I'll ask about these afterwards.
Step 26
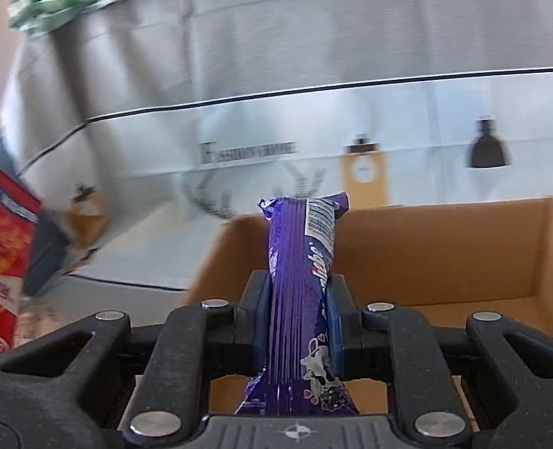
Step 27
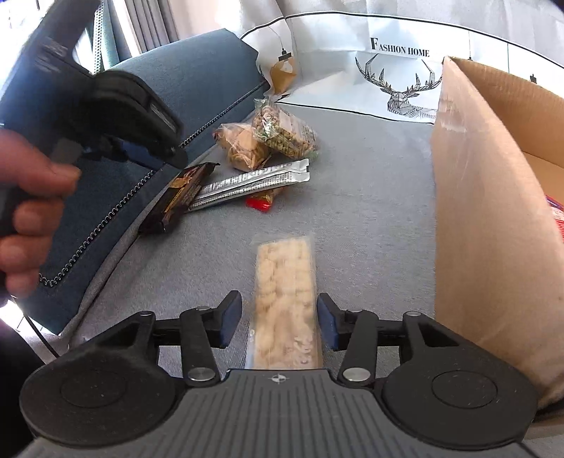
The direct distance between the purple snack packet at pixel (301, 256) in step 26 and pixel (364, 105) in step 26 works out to twenty inches.
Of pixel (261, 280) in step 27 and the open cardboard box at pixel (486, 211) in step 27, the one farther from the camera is pixel (261, 280) in step 27.
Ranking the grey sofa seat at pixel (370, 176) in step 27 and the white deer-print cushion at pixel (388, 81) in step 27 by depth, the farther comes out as the white deer-print cushion.
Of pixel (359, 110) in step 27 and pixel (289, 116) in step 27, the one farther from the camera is pixel (359, 110) in step 27.
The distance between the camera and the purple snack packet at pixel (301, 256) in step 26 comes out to five inches.
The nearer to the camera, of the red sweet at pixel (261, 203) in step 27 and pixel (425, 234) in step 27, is pixel (425, 234) in step 27.
